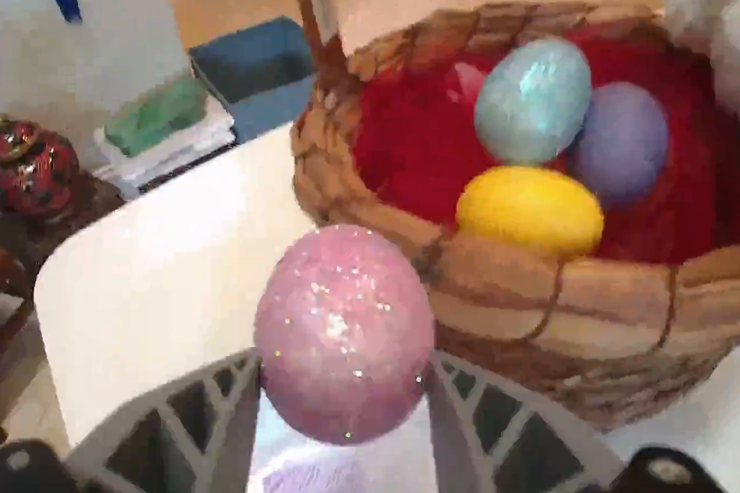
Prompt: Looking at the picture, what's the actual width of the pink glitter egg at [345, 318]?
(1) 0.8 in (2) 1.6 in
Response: 2

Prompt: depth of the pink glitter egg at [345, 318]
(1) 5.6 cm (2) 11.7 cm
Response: 2

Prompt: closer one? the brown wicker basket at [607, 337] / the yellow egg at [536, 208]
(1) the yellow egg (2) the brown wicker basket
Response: 2

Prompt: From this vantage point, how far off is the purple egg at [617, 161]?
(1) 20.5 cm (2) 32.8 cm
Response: 1

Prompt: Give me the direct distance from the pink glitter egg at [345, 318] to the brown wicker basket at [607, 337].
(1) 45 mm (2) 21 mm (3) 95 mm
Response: 3

